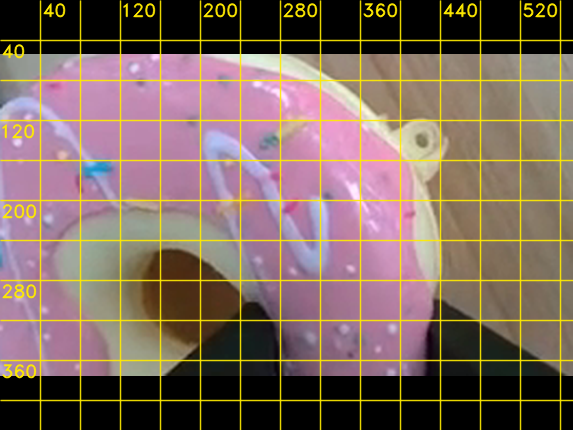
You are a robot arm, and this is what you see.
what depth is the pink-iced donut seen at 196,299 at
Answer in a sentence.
Looking through the camera, the pink-iced donut seen at 196,299 is about 4.7 inches away.
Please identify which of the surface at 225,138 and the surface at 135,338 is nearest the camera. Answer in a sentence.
For the surface at 225,138 versus the surface at 135,338, closer to the camera is the surface at 225,138.
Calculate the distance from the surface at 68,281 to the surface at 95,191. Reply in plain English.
Straight-line distance, the surface at 68,281 to the surface at 95,191: 0.6 inches.
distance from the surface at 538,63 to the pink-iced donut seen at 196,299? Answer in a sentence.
The 3D distance between the surface at 538,63 and the pink-iced donut seen at 196,299 comes to 2.6 inches.
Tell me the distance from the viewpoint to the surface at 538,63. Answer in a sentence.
The camera's distance to the surface at 538,63 comes out to 4.1 inches.
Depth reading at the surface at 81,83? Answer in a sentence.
The camera's distance to the surface at 81,83 comes out to 3.9 inches.
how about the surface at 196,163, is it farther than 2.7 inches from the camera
Yes
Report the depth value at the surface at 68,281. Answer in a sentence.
The distance between the lens and the surface at 68,281 is 4.3 inches.
